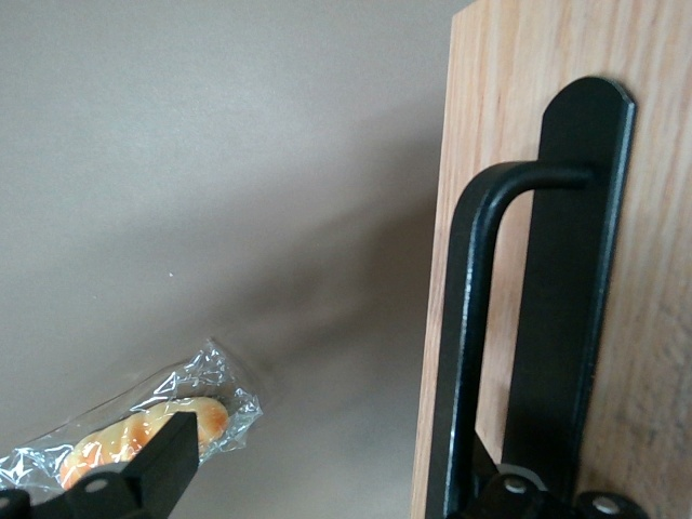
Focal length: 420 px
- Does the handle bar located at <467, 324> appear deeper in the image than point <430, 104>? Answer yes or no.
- no
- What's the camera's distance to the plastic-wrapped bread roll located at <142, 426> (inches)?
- 12.8 in
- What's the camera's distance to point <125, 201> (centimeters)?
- 30.8 cm
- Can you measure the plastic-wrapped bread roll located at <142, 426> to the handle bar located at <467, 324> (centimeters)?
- 31.6 cm
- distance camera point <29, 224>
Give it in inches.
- 11.7 in
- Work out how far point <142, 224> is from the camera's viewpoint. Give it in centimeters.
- 31.4 cm
